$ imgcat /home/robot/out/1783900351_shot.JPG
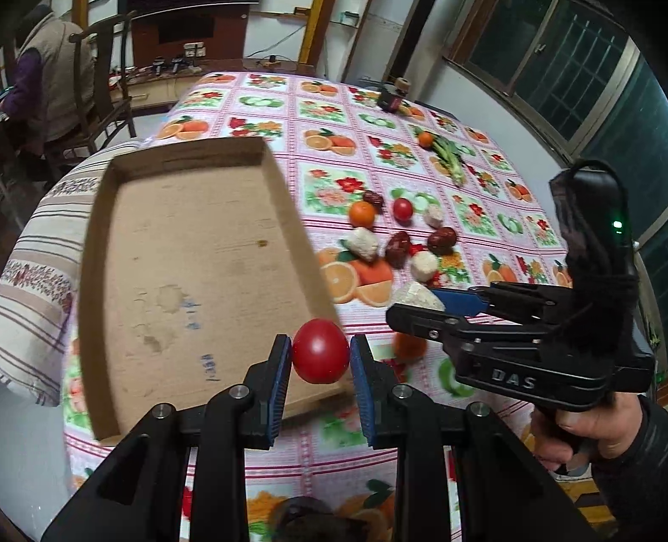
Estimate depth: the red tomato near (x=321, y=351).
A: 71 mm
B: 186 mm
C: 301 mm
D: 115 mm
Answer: D: 115 mm
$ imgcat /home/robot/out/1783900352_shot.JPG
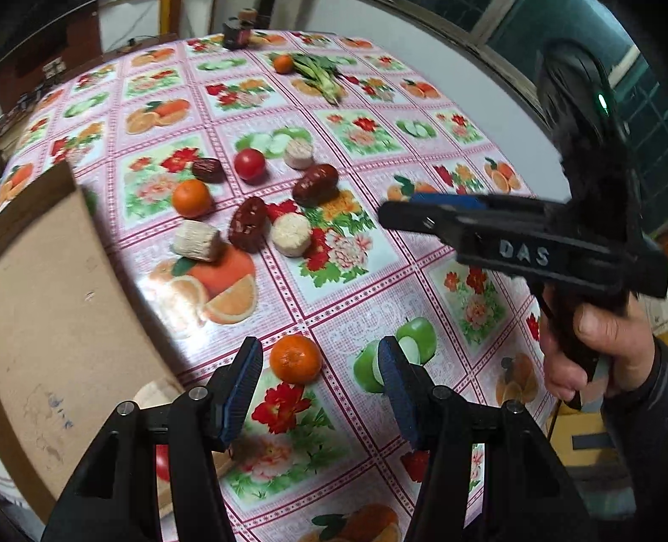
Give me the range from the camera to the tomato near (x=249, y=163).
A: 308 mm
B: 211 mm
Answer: B: 211 mm
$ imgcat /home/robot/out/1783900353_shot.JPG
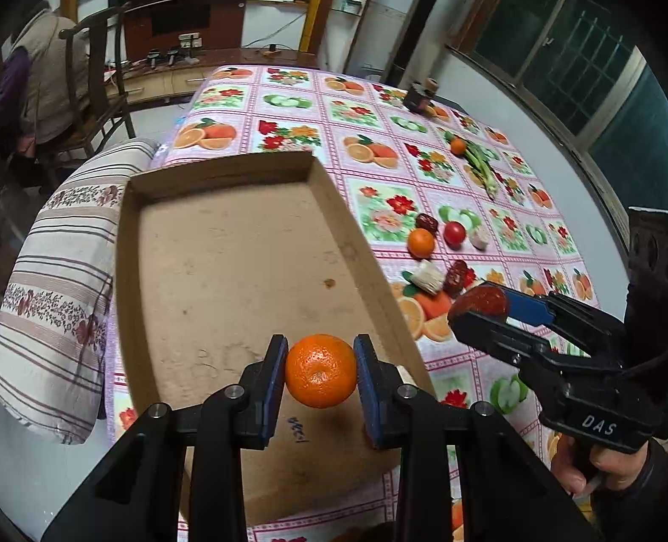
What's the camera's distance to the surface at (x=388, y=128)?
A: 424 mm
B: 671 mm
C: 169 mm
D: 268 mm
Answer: A: 424 mm
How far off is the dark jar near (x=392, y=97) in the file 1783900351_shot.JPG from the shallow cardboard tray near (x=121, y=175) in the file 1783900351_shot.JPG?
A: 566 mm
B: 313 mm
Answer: A: 566 mm
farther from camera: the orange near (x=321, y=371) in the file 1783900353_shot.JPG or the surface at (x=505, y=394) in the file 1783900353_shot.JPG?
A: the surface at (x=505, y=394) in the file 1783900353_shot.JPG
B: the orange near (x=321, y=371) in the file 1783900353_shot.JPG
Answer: A: the surface at (x=505, y=394) in the file 1783900353_shot.JPG
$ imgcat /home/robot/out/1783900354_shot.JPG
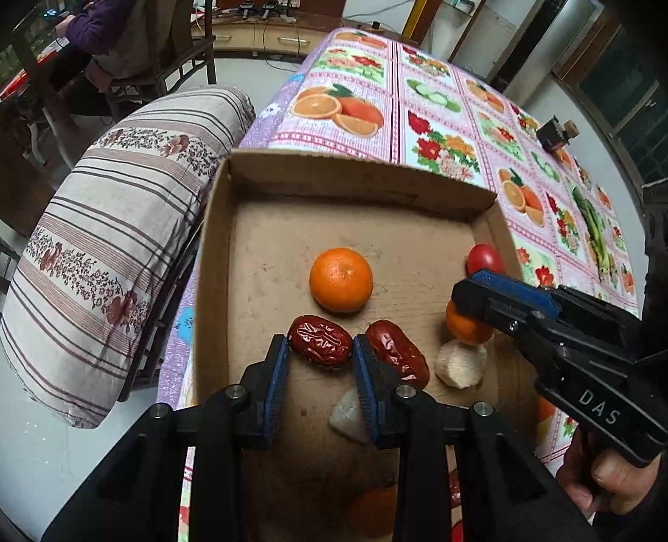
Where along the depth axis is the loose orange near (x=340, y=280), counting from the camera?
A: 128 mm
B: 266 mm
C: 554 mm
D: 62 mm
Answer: A: 128 mm
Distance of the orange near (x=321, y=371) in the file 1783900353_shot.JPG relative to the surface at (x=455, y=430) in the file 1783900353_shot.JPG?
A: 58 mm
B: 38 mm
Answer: A: 58 mm
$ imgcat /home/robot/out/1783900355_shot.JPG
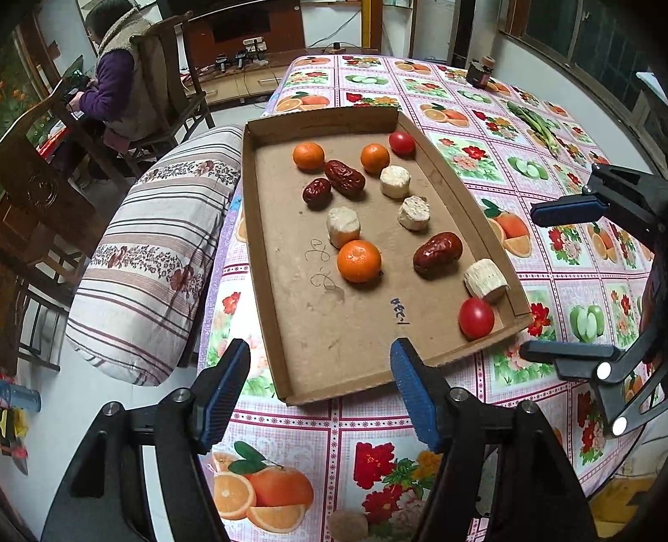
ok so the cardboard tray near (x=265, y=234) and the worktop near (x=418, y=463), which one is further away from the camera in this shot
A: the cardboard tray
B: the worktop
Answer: A: the cardboard tray
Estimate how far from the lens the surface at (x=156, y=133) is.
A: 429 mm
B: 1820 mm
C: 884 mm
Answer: C: 884 mm
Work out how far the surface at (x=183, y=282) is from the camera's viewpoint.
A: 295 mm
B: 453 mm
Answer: B: 453 mm
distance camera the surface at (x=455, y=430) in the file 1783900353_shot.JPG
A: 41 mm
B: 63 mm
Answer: B: 63 mm
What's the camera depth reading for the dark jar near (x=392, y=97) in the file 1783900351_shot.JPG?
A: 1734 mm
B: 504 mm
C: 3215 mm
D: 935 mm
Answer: B: 504 mm
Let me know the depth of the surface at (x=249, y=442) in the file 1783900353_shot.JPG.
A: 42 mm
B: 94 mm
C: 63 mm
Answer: C: 63 mm
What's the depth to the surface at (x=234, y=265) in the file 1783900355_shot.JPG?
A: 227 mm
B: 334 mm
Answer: A: 227 mm
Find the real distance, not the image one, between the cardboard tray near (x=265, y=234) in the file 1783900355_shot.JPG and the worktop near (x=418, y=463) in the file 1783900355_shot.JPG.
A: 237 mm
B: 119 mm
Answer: A: 237 mm
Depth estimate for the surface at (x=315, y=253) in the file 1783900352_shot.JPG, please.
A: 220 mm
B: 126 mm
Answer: A: 220 mm
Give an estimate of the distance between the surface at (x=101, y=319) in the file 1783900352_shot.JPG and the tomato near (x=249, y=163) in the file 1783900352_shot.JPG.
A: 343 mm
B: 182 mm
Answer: B: 182 mm
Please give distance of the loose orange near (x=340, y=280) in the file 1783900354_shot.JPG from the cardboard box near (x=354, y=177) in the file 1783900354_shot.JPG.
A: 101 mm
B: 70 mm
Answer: B: 70 mm
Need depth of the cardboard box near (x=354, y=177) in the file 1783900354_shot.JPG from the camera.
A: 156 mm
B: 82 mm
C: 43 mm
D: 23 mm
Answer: A: 156 mm
